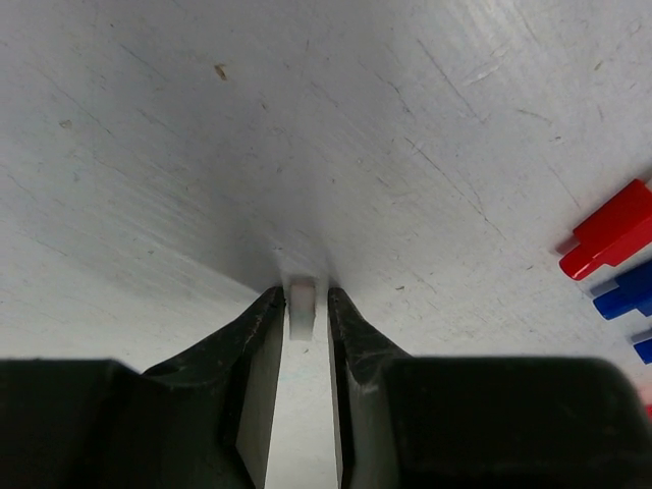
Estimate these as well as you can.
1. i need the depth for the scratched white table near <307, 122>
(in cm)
~10.1 cm
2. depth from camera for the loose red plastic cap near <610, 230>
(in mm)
~119 mm
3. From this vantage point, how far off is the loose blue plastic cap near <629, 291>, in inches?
~5.5 in
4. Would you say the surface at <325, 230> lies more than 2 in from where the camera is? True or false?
true
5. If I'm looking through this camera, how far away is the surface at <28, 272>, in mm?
~139 mm
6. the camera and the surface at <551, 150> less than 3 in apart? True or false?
false
